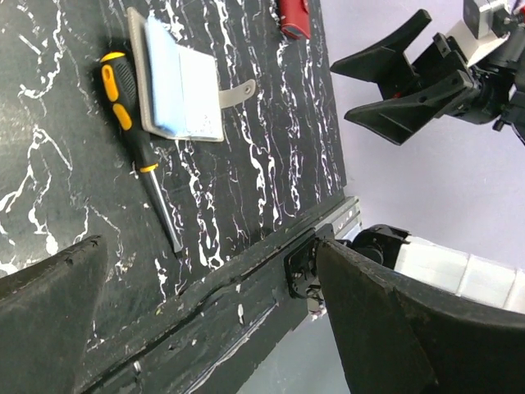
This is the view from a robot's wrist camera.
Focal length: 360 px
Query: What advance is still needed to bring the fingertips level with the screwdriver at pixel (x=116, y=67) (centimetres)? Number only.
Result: 18.5
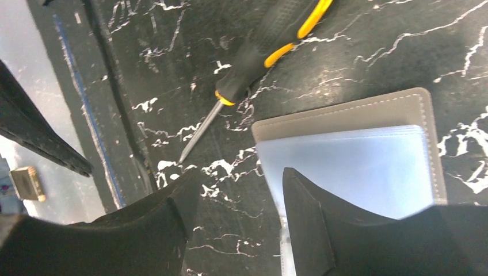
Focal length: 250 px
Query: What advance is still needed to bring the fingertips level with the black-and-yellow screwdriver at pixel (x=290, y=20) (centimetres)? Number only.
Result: 4.7
